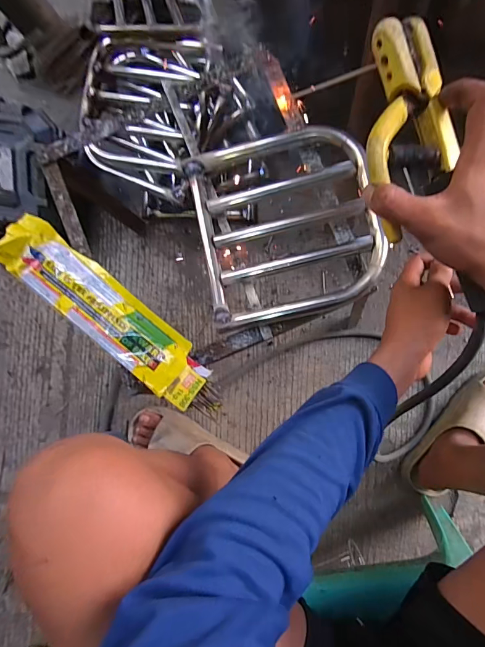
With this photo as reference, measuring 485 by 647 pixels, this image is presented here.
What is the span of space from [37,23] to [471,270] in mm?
1016

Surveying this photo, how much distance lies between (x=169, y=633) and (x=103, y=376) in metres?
0.696

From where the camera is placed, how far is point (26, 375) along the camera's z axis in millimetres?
890

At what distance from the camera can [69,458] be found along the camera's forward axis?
289 mm

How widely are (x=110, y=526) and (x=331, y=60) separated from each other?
0.668 m

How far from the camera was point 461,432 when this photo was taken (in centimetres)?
60.1

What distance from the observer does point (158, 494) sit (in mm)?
291

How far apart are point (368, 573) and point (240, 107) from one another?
33.01 inches

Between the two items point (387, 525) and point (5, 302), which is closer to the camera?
point (387, 525)

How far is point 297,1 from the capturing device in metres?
0.547

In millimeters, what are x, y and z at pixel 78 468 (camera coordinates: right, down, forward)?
(-116, 108, 278)

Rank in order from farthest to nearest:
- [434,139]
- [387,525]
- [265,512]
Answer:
[387,525]
[434,139]
[265,512]

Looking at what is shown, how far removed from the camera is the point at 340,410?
29.6 centimetres

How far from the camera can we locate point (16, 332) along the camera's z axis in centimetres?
90.5

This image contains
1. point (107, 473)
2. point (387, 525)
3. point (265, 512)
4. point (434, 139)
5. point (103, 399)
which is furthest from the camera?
point (103, 399)

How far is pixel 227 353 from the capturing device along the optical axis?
51.2 cm

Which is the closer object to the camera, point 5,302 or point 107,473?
point 107,473

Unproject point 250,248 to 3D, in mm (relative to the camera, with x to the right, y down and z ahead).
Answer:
(26, -153, 821)

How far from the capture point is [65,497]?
261 millimetres

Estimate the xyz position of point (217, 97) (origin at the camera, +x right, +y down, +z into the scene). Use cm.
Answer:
(-3.6, -42.3, 77.1)

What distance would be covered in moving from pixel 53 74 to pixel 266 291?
65.7cm

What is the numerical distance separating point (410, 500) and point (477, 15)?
833 mm

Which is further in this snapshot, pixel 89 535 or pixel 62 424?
pixel 62 424
